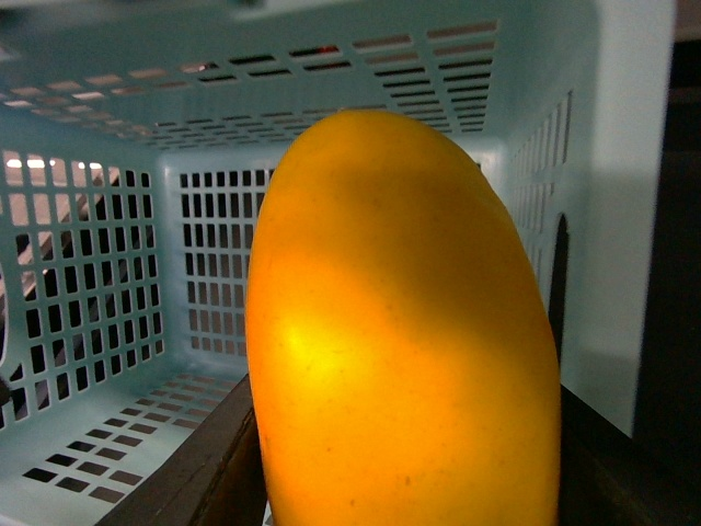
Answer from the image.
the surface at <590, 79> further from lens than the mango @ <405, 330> Yes
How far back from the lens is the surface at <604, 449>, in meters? 0.067 meters
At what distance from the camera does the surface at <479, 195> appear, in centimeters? 7.4 centimeters
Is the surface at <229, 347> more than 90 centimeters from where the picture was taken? No
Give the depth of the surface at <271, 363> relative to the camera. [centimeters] 6.7 centimeters
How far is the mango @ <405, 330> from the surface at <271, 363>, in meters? 0.022 meters
